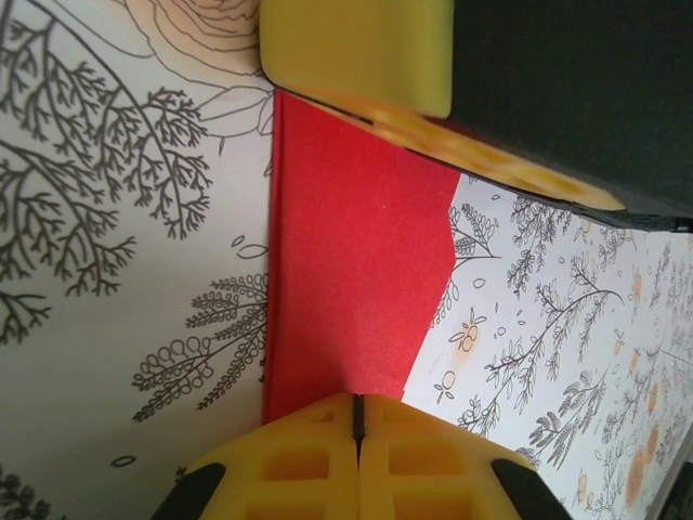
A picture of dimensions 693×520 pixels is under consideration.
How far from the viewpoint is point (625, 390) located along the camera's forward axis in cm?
24.8

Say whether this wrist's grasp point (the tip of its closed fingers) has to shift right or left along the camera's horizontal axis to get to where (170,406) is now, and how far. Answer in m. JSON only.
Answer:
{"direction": "left", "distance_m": 0.032}

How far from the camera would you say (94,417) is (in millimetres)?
63

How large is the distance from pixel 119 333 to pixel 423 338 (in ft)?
0.246

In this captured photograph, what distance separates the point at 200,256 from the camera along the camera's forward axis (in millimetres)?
71

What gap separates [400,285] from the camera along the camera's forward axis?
105 mm

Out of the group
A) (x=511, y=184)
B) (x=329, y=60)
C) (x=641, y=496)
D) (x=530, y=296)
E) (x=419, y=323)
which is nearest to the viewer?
(x=329, y=60)

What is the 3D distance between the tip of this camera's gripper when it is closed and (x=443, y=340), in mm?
38

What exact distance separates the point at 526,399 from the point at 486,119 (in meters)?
0.140

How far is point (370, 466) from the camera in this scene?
6.2 centimetres

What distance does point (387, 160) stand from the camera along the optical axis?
9.8 centimetres

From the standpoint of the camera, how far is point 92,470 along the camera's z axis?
63 mm

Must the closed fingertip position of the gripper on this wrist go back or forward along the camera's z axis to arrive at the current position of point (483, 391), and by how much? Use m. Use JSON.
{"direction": "forward", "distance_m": 0.044}

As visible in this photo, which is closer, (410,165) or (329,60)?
(329,60)

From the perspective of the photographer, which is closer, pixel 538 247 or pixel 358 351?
pixel 358 351

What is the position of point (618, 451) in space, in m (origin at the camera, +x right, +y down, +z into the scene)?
(0.162, 0.115, 0.251)

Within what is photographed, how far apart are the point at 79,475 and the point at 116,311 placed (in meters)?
0.025

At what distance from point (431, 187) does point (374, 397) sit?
0.054m

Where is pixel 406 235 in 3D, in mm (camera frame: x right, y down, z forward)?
(14, -6, 105)

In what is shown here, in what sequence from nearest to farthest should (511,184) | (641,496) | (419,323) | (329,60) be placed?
(329,60) → (511,184) → (419,323) → (641,496)

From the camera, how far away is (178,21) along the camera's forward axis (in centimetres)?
6.6

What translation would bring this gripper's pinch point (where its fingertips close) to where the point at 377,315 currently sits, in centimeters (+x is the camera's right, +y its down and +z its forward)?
(0.5, -2.1, 0.7)

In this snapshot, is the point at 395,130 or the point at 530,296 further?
the point at 530,296

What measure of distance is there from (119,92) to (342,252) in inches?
1.96

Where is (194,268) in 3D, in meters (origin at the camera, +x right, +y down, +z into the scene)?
(-0.026, 0.001, 0.071)

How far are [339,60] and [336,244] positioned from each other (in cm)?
4.0

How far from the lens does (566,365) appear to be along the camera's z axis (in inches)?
7.21
